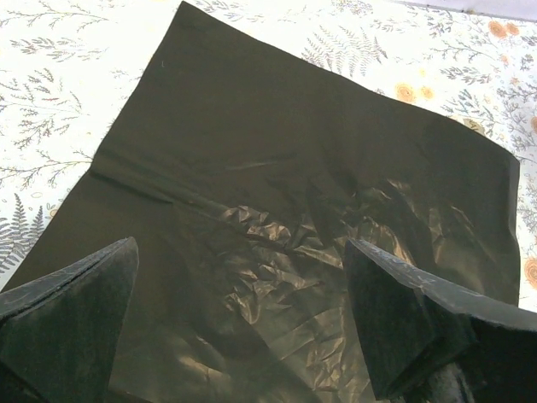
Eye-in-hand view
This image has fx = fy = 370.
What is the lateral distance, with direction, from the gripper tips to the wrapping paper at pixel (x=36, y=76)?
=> It comes to 23.4 cm left.
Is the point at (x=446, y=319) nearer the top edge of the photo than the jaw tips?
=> No.
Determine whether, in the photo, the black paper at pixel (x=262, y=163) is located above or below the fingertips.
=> In the photo, the black paper at pixel (x=262, y=163) is above the fingertips.
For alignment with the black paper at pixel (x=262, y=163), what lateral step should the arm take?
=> Estimate: 2.3 cm right.
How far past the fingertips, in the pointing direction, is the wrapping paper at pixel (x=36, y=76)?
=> 29.0 cm.
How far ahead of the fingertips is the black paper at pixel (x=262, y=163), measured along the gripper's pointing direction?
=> 23.9 cm from the fingertips.
